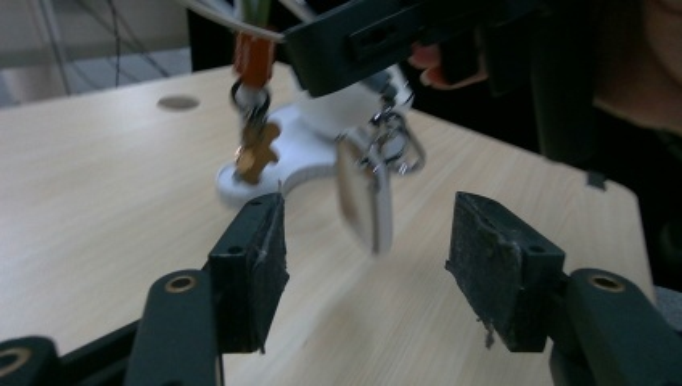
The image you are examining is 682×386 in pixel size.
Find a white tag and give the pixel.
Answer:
(362, 198)

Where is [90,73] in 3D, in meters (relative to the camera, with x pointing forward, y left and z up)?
(1.401, 1.013, 0.487)

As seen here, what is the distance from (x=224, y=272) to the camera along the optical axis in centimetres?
7.0

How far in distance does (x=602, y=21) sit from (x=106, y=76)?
5.679ft

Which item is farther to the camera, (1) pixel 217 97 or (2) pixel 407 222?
(1) pixel 217 97

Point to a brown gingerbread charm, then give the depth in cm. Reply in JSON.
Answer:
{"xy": [258, 153], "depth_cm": 26.7}

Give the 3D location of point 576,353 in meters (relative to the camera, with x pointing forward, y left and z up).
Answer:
(0.064, -0.043, -0.029)

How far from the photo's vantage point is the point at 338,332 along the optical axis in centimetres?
20.7

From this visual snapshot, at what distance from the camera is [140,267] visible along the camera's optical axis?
0.223 metres

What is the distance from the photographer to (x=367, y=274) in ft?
0.814

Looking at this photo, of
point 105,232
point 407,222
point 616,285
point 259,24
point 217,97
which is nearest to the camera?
point 616,285

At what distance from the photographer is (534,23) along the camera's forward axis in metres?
0.149

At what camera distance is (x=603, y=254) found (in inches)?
12.21

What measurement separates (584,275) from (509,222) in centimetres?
2.0

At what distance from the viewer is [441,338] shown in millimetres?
214

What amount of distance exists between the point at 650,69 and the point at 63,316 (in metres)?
0.313

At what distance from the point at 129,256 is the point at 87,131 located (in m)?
0.199

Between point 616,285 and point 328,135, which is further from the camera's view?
point 328,135

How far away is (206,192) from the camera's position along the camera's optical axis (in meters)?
0.297
